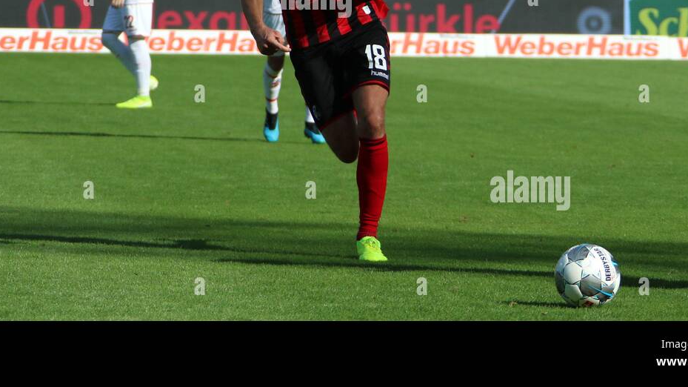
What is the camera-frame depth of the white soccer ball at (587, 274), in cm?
673.8
